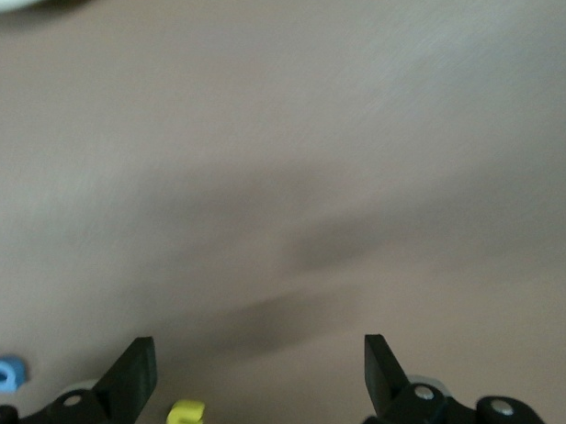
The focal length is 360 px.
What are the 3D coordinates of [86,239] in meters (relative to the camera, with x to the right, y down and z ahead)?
(-0.131, 0.019, 0.237)

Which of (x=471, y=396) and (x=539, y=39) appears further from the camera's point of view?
(x=471, y=396)

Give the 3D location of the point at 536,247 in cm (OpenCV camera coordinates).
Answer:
(16.3, 2.3, 22.6)

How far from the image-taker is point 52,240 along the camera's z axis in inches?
9.37

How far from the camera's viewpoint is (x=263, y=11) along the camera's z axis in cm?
20.4

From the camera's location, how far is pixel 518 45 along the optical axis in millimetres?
202

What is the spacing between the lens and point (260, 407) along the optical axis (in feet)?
0.844

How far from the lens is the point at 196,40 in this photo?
20.9 centimetres

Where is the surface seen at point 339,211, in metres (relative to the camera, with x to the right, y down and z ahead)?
(0.036, 0.000, 0.226)

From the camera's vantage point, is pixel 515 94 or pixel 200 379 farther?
pixel 200 379

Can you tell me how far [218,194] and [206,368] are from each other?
127 millimetres

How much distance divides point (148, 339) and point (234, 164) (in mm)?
116

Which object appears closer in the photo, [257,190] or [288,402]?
[257,190]

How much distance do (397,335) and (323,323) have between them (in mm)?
51

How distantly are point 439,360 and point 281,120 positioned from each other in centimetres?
19.4

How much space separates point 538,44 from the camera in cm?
20.2

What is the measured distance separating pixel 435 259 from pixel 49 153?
25.8 centimetres

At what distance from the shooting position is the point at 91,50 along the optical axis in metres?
0.212

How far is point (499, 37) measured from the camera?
0.663ft

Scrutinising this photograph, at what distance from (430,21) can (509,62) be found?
0.052 m

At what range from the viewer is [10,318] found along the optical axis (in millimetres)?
251
